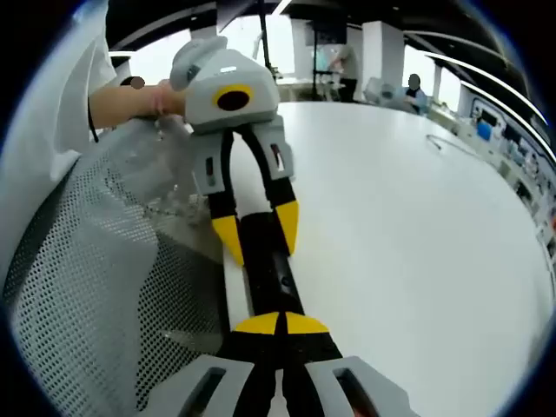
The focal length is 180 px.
Operator: The remote control at (267,261) or the spot at pixel (331,106): which one is nearer the camera?
Robot: The remote control at (267,261).
Operator: Which one's further back, the white table at (409,226) or the spot at pixel (387,321)?
Robot: The white table at (409,226).
Operator: please estimate depth for the spot at pixel (386,232)
Roughly is fine.
Robot: 19 cm.
Operator: Camera distance of the spot at pixel (403,242)? Roughly is fine.
Robot: 17 cm.
Operator: The spot at pixel (370,339) to the remote control at (267,261), how far? Roughly is fine.
Robot: 11 cm.
